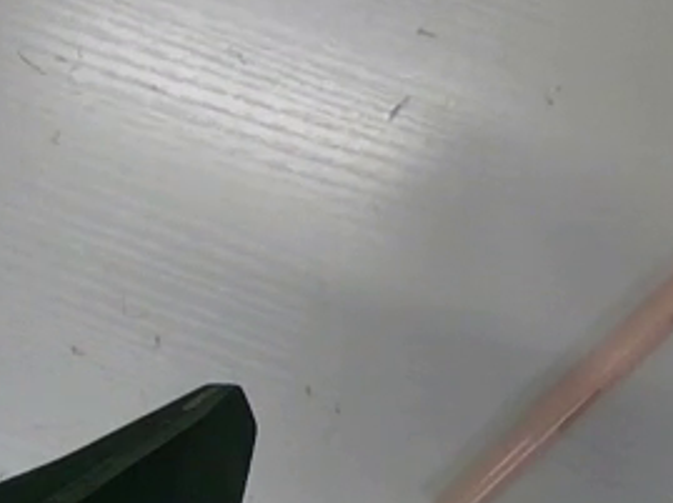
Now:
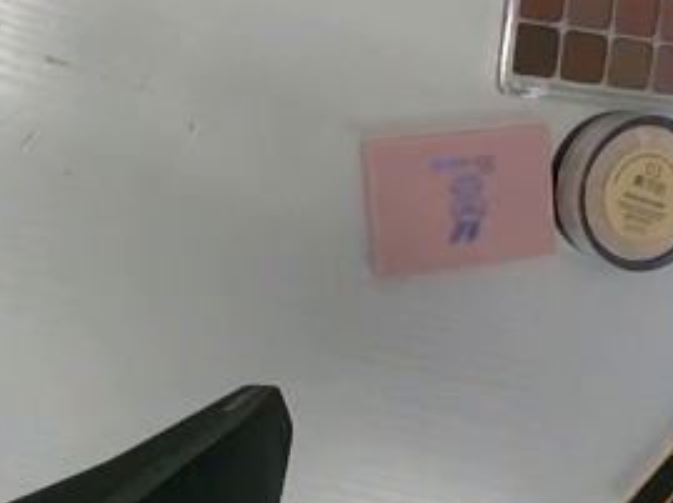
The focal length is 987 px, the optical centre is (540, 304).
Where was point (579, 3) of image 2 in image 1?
out of view
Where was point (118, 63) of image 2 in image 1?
[484, 36]
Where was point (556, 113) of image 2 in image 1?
out of view
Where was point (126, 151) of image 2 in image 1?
[486, 124]
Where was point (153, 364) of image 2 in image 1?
[498, 348]
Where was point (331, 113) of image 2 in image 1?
out of view
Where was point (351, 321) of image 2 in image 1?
out of view
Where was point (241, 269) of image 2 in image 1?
[591, 252]
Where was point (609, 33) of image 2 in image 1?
out of view
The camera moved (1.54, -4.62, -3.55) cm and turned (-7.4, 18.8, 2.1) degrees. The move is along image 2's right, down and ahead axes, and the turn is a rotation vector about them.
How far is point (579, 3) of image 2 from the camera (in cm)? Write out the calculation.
In image 1: out of view, so can't triangulate
Depth ≈ 37.8 cm
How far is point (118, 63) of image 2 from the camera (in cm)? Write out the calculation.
In image 1: (484, 36)
Lens distortion: small
With the camera's turn undone = (484, 36) rotated by (7.4, -18.8, -2.1) degrees = (114, -127)
Shift in y = -127 − 63 = -190 px
Pixels from centre = -127 − 304 = -431 px
Depth = (focal length × move down − pixels from centre × move ahead) ÷ shift = (987 × (-4.62) − (-431) × (-3.55)) ÷ (-190) = (-4559.94 − 1530.05) ÷ (-190) = -6089.99 ÷ (-190) = 32.1 cm
